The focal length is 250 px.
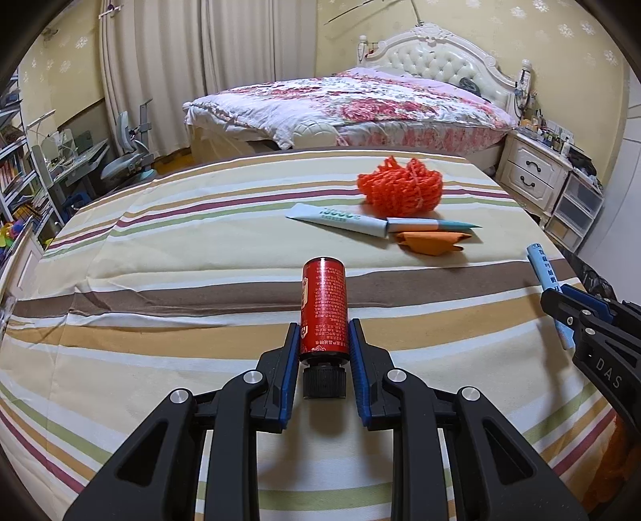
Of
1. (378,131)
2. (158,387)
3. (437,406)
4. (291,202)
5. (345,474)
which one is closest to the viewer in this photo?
(437,406)

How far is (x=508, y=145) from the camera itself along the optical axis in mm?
1191

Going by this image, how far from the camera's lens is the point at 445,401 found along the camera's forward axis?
0.224 feet

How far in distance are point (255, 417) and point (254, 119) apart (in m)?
0.714

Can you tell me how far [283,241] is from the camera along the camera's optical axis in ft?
0.663

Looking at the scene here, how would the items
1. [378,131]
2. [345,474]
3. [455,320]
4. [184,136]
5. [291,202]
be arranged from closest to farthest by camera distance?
[345,474] → [455,320] → [291,202] → [378,131] → [184,136]

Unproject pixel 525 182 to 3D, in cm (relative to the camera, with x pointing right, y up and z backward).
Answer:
(141.8, 61.5, -121.3)

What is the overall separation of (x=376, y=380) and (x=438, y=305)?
0.328ft

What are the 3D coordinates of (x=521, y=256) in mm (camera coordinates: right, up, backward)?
(196, 13, -186)

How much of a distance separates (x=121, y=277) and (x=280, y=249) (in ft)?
0.532

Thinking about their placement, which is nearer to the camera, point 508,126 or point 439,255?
point 439,255

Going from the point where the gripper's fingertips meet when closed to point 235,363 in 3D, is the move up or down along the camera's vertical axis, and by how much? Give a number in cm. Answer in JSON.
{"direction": "down", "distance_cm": 2.0}

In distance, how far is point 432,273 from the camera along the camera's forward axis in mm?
175

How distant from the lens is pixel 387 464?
91 millimetres

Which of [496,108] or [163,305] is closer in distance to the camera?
[163,305]

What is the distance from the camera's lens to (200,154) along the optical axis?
160.4 cm

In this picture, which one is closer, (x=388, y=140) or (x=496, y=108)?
(x=388, y=140)

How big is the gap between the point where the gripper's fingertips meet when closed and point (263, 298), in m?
0.054

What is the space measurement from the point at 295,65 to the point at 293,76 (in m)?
0.154

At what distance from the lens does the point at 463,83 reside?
135.8 cm

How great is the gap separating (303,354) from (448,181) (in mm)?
291

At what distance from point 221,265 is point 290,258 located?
5.6 centimetres

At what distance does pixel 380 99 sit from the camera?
0.684 metres

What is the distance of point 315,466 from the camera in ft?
0.302

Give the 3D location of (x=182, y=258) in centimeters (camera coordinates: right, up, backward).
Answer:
(-12.5, 1.0, -19.2)

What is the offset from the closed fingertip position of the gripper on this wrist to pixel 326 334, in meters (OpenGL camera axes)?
(0.001, 0.006, 0.024)

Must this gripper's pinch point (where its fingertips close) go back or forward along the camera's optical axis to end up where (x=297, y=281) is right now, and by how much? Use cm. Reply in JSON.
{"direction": "forward", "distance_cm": 4.2}
